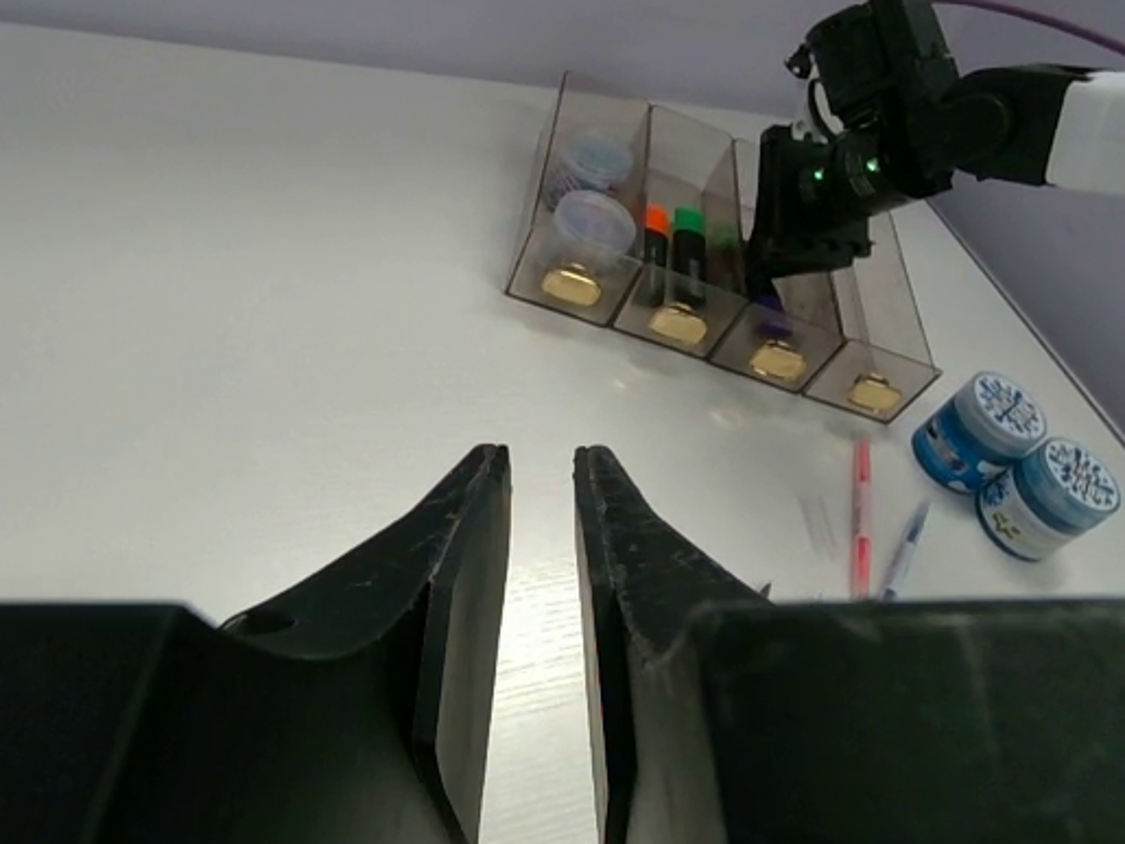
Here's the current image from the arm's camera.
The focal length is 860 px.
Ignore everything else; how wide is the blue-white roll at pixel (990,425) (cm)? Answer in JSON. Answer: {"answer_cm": 5.9}
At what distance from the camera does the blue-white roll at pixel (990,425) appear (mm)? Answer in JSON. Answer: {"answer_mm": 589}
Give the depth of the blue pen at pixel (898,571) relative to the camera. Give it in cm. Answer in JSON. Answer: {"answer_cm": 55.7}
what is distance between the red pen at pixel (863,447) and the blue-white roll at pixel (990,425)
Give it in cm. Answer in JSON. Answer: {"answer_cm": 8.6}
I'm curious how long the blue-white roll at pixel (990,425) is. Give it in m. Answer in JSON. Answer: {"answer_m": 0.089}
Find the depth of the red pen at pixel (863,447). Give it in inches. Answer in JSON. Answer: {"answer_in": 24.6}
